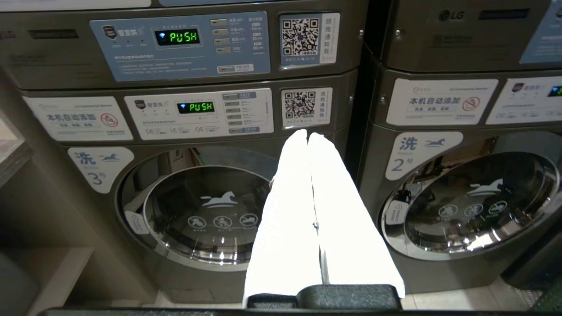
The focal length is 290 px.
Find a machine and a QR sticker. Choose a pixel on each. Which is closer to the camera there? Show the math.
Machine: at (167, 95), depth ~ 55.0 cm
QR sticker: at (301, 29), depth ~ 48.5 cm
Comparison: 48.5 < 55.0
Closer to the camera: QR sticker
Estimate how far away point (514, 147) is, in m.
0.685
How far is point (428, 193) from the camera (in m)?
0.793
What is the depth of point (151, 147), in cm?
63.5
